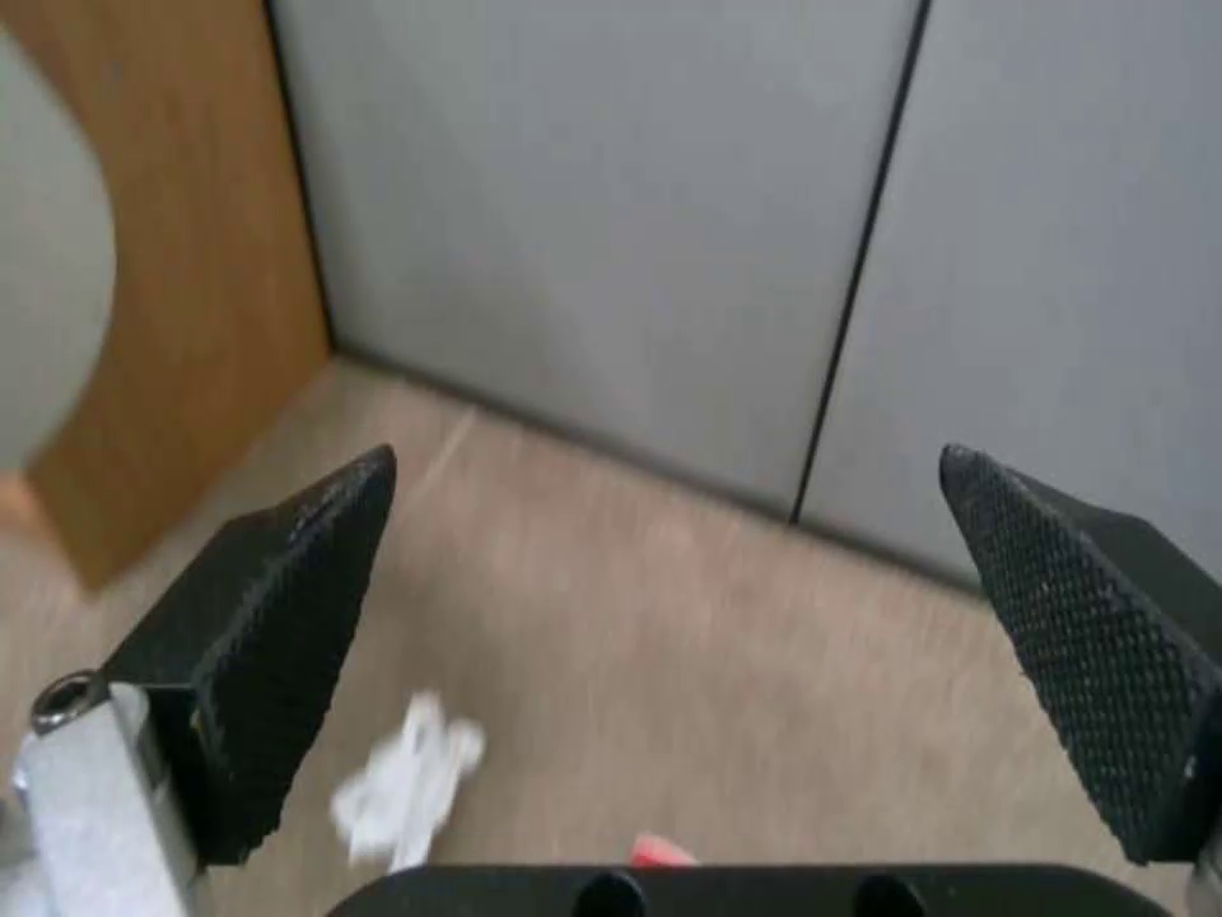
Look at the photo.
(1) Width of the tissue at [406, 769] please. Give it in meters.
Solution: 0.06
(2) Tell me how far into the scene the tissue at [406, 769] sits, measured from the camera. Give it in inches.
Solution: 16
